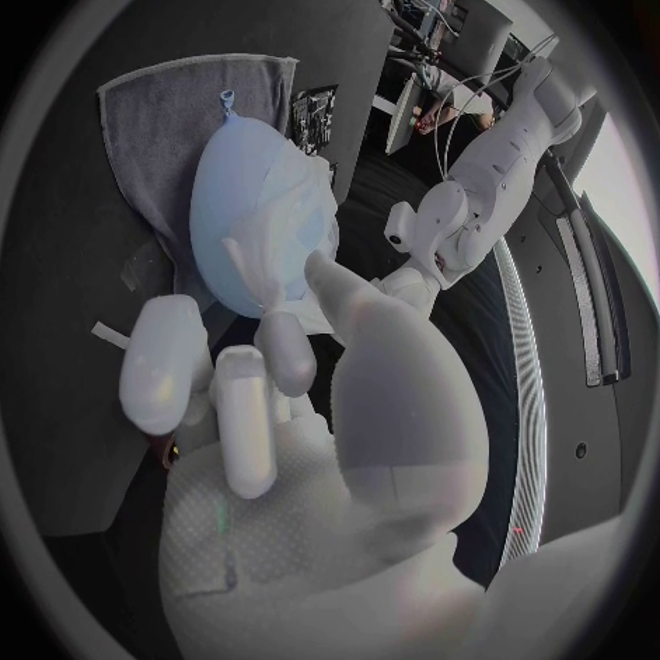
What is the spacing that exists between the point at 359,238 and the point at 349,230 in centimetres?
8.0

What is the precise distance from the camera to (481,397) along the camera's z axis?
93.4 centimetres

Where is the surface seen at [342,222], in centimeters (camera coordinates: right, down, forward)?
(8.8, -57.8, 118.1)

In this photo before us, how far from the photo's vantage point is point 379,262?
3.669ft

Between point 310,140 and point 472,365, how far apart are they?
1284 millimetres

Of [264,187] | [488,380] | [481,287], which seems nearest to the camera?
[264,187]

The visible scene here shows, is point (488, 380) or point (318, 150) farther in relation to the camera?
point (488, 380)

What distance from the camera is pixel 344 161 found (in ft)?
1.754

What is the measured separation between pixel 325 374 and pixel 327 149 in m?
0.578

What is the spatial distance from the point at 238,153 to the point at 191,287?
0.604 ft

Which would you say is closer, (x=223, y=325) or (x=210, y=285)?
(x=210, y=285)

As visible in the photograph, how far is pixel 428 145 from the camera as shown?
1.782 m

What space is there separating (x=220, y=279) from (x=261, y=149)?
0.354 ft

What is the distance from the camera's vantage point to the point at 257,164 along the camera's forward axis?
0.433ft

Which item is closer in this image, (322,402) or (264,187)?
(264,187)

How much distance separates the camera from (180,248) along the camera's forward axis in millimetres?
180

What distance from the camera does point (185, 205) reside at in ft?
0.558

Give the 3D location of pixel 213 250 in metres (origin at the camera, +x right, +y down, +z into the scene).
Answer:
(-0.110, -0.061, 0.152)

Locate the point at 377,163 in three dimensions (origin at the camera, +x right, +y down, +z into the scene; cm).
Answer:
(57.9, -158.5, 187.2)

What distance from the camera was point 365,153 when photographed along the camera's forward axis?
1.920 meters

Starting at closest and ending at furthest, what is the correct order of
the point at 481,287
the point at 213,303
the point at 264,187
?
the point at 264,187 → the point at 213,303 → the point at 481,287

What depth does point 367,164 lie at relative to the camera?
1.771 meters

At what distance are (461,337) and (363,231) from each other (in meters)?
0.863
